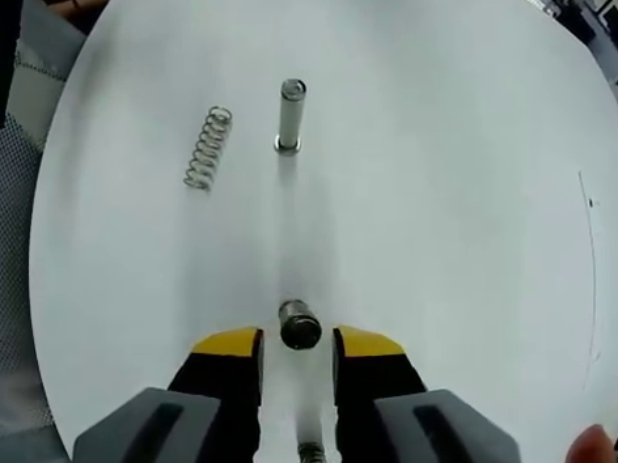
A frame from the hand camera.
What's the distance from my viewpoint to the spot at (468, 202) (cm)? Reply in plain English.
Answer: The scene depth at the spot at (468, 202) is 17.7cm.
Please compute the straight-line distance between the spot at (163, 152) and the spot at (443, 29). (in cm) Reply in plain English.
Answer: Measured in 3D, the distance from the spot at (163, 152) to the spot at (443, 29) is 30.1cm.
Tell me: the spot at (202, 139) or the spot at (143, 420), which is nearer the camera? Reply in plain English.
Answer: For the spot at (202, 139) versus the spot at (143, 420), closer to the camera is the spot at (143, 420).
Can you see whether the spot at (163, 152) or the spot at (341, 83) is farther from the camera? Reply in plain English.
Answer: Of the spot at (163, 152) and the spot at (341, 83), the one farther from the camera is the spot at (341, 83).
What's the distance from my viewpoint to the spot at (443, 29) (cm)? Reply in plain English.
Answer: Looking through the camera, the spot at (443, 29) is about 21.6cm away.
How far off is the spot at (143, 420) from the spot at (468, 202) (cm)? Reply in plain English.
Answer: Taking depth into account, the spot at (468, 202) and the spot at (143, 420) are 21.3cm apart.
